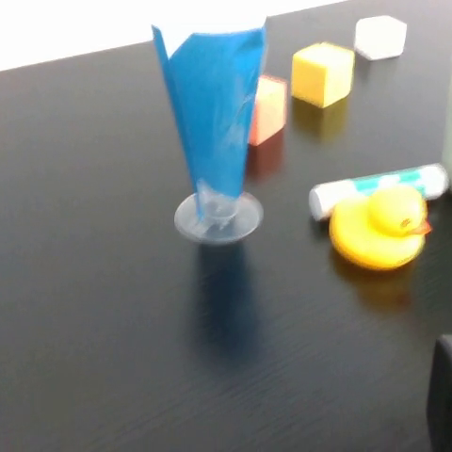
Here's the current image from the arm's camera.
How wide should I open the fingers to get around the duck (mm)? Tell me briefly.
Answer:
Roughly 52 mm.
